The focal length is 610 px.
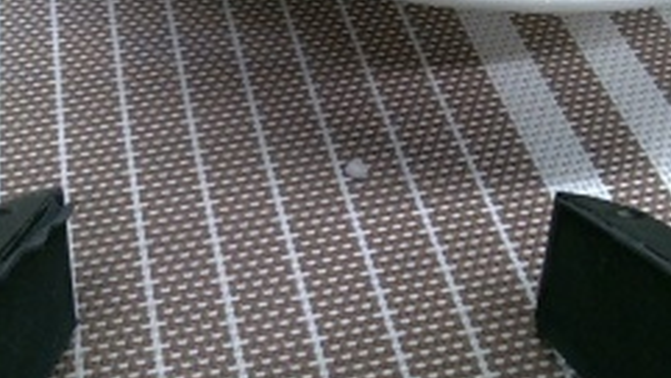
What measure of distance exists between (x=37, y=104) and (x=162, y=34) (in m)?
0.031

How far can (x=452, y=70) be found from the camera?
0.131 metres

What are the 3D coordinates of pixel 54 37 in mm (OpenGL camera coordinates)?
(-61, 33, -124)

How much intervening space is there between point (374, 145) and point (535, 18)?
5.3 centimetres

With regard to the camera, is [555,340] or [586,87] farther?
[586,87]

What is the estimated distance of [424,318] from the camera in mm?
103

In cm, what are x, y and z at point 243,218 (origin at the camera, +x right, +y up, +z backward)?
(-1.7, -0.5, -10.8)

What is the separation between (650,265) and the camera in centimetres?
7.4

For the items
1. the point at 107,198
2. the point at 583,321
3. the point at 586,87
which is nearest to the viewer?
the point at 583,321

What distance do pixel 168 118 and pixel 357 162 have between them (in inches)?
1.50

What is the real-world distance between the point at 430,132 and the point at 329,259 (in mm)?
35

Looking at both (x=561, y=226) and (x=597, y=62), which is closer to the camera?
(x=561, y=226)

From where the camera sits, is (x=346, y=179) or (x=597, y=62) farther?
(x=597, y=62)

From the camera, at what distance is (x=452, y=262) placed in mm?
109

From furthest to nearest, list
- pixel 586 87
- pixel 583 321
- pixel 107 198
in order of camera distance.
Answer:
pixel 586 87, pixel 107 198, pixel 583 321

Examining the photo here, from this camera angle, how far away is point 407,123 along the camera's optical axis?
12.3cm

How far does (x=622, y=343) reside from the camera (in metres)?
0.079

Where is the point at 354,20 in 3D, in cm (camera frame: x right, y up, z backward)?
(0.4, 3.7, -13.6)

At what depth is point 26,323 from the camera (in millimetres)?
70

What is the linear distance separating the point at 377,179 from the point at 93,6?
0.074 metres

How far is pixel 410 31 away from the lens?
136mm

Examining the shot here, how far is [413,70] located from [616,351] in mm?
70

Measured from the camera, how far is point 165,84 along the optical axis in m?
0.121
